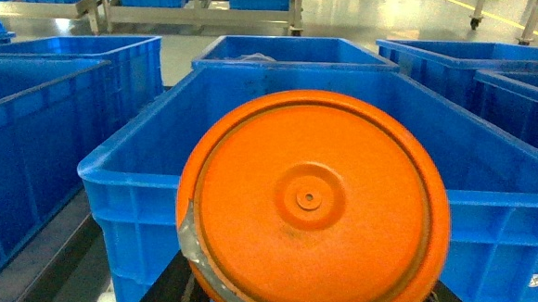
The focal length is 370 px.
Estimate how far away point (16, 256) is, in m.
0.398
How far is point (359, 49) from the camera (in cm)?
81.9
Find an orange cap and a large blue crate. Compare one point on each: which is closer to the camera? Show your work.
Orange cap: pixel (313, 207), depth ≈ 6.5 cm
Large blue crate: pixel (487, 168), depth ≈ 31.1 cm
Depths: 6.5 < 31.1
Closer: orange cap
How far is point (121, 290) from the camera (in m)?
0.257
